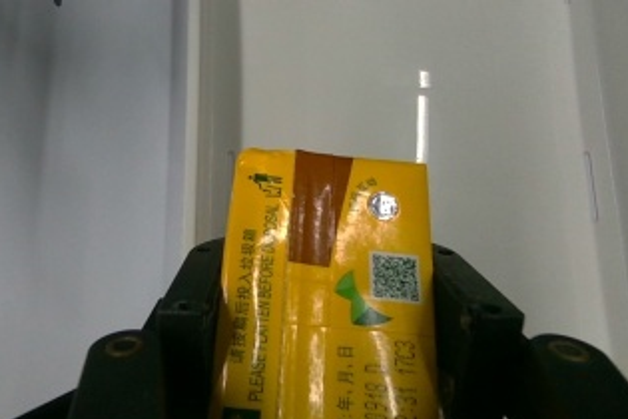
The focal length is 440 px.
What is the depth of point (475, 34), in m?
0.23
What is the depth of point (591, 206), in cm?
21.3
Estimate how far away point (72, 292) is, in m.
0.20
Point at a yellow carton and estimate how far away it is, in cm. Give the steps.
Position in the image: (325, 408)
Edge pixels: (222, 314), (431, 314)
Span in pixels = 431 − 222 = 209 px
Physical span ≈ 3.8 cm
Depth = focal length × physical span ÷ span in pixels = 440 × 3.8 ÷ 209 = 8.0 cm
